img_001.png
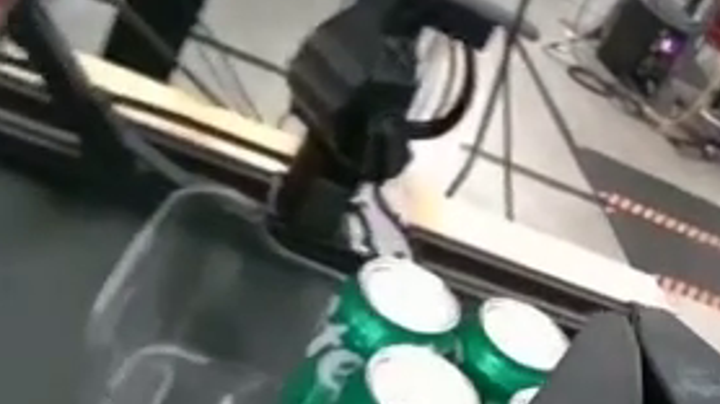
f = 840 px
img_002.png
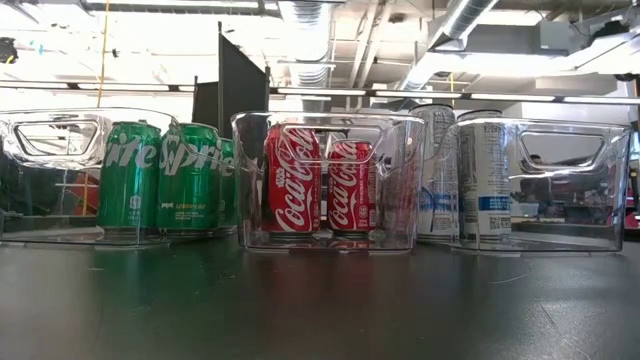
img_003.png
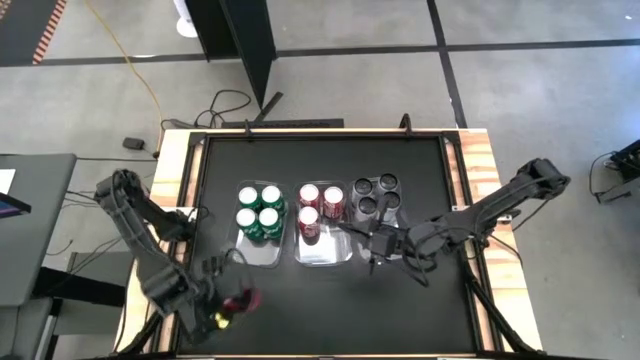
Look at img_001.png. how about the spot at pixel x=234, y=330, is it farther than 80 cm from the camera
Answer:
No
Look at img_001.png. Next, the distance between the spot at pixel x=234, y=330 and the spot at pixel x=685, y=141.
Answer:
~424.7 cm
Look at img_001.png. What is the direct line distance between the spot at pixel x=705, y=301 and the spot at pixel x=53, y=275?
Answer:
~265.6 cm
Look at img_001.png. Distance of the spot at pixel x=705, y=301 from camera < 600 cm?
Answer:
Yes
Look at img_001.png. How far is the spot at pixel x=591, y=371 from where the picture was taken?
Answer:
~8.0 cm
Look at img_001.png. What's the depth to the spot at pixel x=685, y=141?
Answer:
~433.7 cm
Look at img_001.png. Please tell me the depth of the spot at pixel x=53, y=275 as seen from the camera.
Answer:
~53.4 cm
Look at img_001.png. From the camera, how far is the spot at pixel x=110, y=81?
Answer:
~72.3 cm
